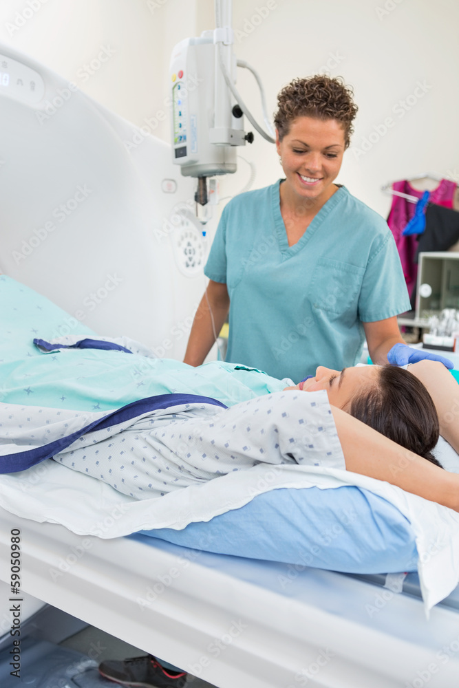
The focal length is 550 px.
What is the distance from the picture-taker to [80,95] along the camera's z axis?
5.25ft

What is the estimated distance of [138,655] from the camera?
1.22 meters

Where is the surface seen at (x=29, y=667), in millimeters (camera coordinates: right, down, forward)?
(-453, 733, 1243)

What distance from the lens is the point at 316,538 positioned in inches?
26.5

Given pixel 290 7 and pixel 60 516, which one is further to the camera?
pixel 290 7

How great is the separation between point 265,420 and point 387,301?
0.69 m

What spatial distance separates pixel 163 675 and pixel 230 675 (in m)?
0.54

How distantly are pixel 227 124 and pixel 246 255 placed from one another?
0.41 meters

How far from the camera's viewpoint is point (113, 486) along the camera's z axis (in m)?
0.90

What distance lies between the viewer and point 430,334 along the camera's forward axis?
220 cm

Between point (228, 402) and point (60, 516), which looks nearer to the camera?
point (60, 516)

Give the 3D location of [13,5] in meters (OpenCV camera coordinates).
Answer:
(-1.14, -1.79, 2.90)

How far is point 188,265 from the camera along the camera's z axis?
1.87 m

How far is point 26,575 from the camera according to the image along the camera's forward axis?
0.84 meters

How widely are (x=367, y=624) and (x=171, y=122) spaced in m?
1.47

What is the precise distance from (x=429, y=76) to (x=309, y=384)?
11.0ft

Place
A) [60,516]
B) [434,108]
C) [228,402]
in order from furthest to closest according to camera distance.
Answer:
[434,108], [228,402], [60,516]

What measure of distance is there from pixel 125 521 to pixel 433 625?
415 millimetres

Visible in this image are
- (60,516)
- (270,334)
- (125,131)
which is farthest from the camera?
(125,131)

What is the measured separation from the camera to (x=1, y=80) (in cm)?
151

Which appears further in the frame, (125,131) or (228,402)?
(125,131)

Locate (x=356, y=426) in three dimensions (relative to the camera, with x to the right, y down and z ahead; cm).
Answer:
(17, 11, 75)

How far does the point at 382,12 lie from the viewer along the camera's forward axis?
363 centimetres
